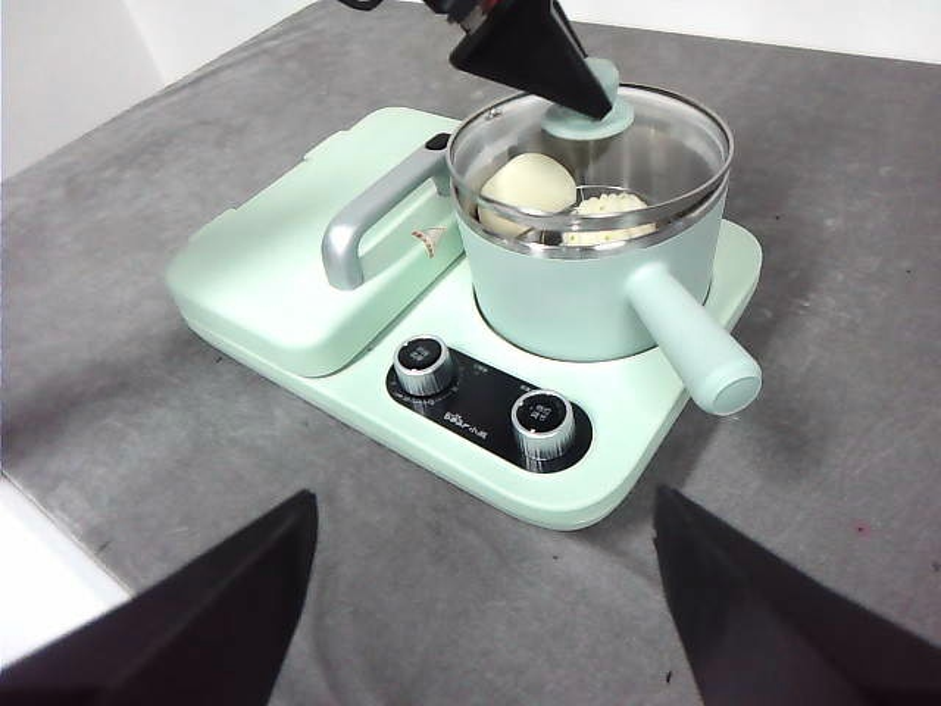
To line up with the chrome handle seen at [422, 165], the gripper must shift left.
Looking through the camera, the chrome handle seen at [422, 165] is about 17.1 inches away.
